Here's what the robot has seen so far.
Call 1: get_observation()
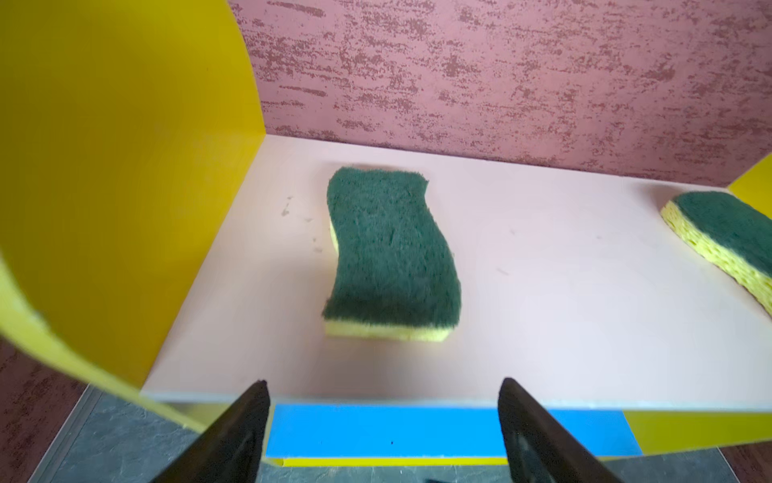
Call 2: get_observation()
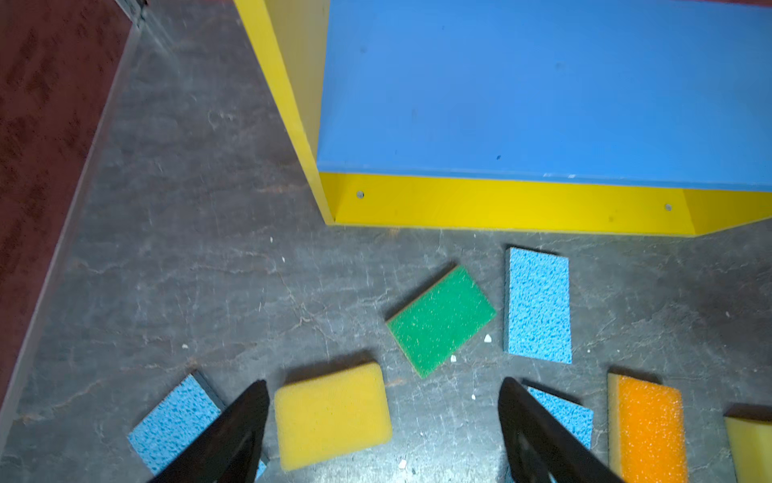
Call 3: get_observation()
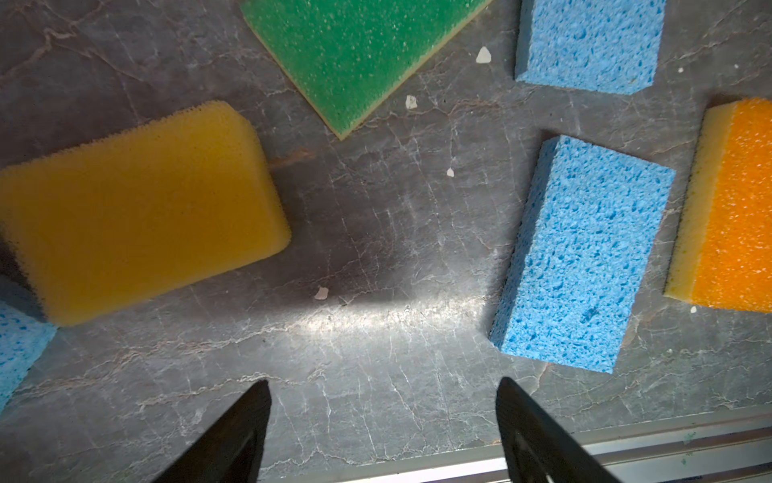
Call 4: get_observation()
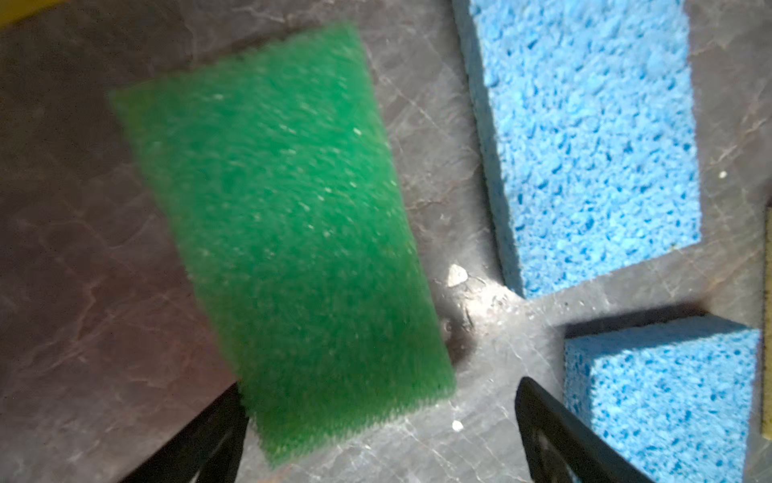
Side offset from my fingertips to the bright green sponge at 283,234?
Close to 2.9 cm to the left.
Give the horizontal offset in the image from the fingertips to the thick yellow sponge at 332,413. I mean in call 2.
4.9 cm to the left, approximately.
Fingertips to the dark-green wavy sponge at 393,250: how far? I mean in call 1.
Distance is 7.2 cm.
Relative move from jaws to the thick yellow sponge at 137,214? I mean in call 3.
Estimate: 11.0 cm to the left, 4.2 cm up and 5.5 cm forward.
